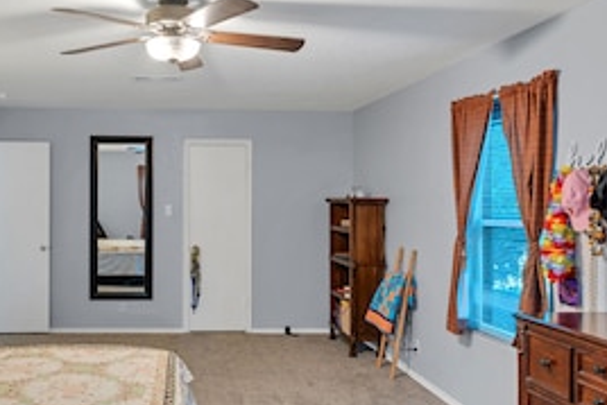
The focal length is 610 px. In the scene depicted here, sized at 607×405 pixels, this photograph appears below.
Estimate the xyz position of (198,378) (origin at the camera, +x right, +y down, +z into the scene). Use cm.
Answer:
(-86, 140, 478)

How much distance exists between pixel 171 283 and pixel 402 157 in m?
2.64

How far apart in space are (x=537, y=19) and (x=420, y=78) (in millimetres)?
1520

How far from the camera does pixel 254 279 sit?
655 cm

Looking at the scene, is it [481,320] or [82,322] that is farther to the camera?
[82,322]

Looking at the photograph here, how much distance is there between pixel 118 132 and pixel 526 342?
4.46 m

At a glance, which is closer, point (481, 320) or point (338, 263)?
point (481, 320)

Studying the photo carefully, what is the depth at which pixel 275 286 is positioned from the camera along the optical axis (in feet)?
21.6

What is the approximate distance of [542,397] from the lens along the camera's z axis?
290cm

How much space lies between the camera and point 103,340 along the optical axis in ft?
19.0

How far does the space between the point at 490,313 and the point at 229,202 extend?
2958 millimetres

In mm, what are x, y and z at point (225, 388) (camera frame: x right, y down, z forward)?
(-618, 1400, 4606)

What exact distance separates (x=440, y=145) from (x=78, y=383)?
11.1 ft

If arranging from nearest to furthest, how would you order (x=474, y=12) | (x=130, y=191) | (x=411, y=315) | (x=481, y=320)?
(x=474, y=12) < (x=481, y=320) < (x=411, y=315) < (x=130, y=191)

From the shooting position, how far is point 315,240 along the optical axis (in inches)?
264

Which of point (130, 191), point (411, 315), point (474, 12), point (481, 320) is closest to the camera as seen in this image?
point (474, 12)

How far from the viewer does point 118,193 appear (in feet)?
20.8

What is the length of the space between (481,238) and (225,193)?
2.81 meters

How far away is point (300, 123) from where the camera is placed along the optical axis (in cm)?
664

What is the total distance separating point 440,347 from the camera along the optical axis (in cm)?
487

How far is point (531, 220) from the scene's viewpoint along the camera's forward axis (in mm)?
3764

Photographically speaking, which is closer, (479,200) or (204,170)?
(479,200)

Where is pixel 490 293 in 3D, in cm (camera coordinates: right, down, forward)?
(118, 61, 448)
